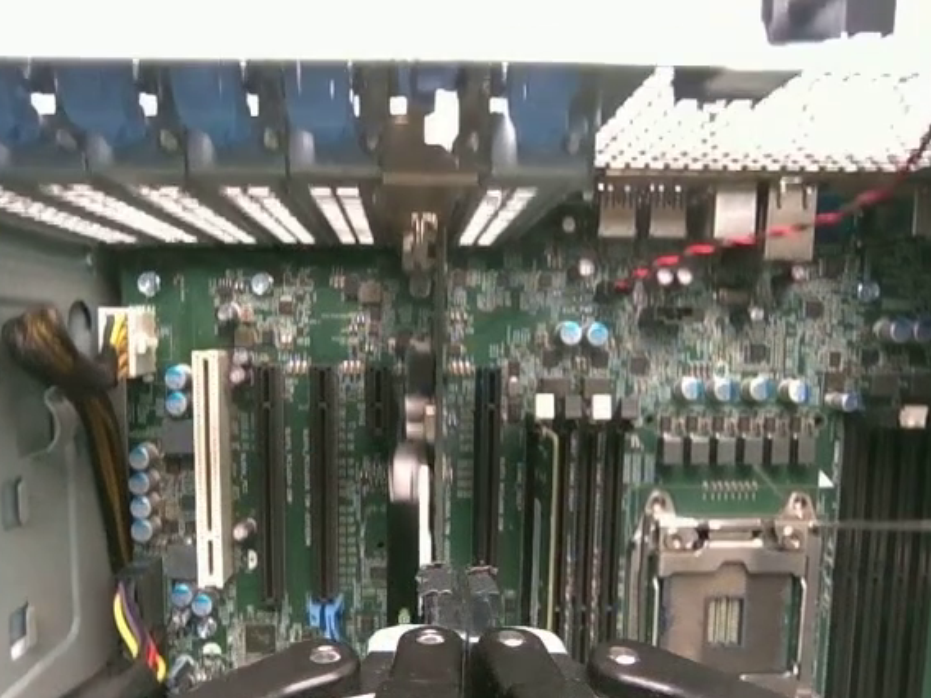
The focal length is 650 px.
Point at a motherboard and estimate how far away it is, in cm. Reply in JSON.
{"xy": [656, 479], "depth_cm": 24.9}
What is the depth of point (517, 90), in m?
0.116
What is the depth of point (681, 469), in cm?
24.9
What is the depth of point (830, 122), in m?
0.156
